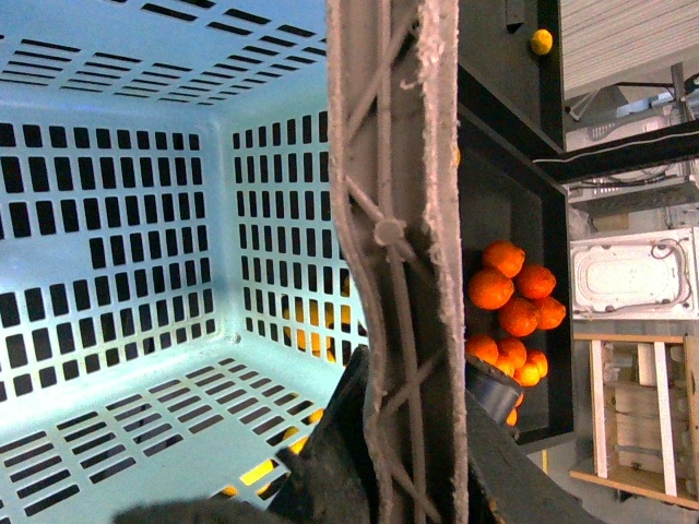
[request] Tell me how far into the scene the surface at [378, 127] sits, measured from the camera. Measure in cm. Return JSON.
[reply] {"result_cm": 6.9}
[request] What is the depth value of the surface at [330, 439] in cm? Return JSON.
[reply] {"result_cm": 7.2}
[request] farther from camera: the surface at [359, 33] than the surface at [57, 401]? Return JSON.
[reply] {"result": false}
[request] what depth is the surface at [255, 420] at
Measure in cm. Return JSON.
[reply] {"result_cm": 28.3}
